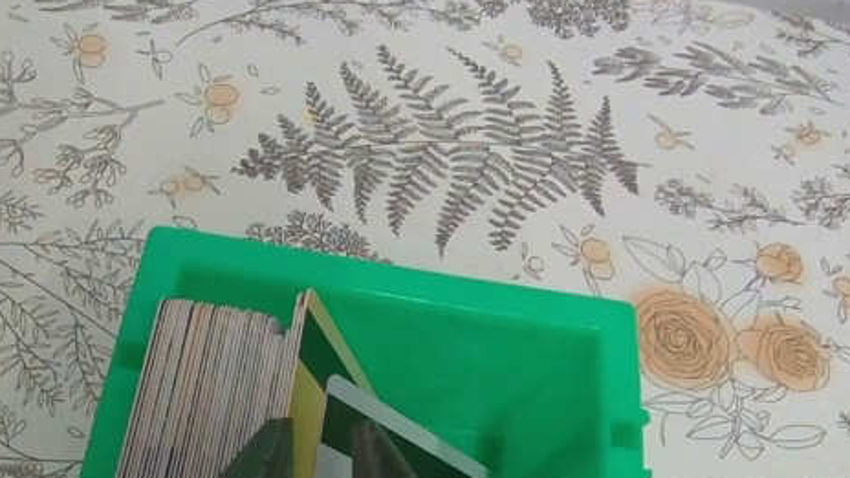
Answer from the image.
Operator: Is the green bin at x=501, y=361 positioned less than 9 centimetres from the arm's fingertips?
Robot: Yes
